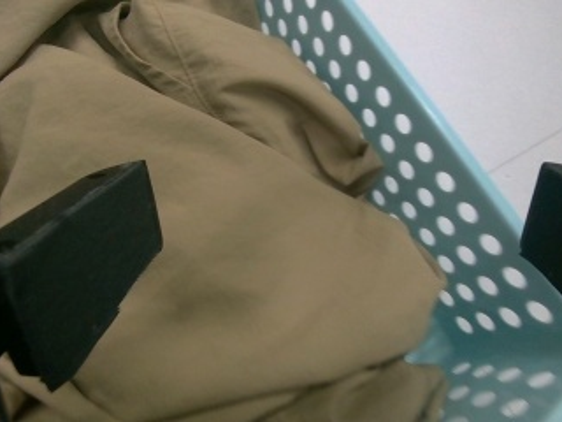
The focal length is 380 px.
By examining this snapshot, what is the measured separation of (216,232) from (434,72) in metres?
0.208

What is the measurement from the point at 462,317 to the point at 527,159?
5.39 inches

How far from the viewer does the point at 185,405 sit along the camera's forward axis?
0.110 m

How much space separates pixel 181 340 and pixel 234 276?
0.025 meters

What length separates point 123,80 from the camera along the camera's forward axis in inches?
6.14

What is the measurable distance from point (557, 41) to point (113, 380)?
1.233ft

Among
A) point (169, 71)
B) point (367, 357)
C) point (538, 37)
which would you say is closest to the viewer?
point (367, 357)

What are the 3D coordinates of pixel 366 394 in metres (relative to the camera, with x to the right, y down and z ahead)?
(0.030, 0.064, 0.129)

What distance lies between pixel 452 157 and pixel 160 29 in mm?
132

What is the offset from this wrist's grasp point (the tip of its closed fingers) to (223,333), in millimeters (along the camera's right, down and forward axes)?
(-32, 44, 17)

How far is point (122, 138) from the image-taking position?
14.8cm

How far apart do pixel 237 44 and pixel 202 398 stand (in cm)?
13.6

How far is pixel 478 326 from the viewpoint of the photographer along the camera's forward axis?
0.167 m

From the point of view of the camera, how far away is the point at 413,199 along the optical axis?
0.172 meters

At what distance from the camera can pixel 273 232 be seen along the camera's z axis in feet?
0.485

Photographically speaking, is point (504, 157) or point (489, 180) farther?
point (504, 157)

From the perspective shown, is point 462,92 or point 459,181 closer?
point 459,181

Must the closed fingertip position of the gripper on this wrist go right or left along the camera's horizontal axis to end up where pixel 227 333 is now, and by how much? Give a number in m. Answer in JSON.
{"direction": "left", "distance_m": 0.031}

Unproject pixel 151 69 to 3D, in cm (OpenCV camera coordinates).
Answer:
(-5.4, -6.0, 16.5)

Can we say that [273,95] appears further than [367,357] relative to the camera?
Yes

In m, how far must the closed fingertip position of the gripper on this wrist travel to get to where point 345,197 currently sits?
0.066

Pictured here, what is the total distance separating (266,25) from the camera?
220 mm

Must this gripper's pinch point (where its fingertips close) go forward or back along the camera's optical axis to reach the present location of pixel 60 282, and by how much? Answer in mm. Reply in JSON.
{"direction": "back", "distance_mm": 44}

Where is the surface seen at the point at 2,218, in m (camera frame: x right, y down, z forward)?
(-0.098, 0.003, 0.143)

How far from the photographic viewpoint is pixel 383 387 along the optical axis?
134 mm

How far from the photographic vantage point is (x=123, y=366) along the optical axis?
115 mm

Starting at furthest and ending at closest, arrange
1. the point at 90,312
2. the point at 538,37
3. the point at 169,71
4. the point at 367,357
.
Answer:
the point at 538,37 → the point at 169,71 → the point at 367,357 → the point at 90,312
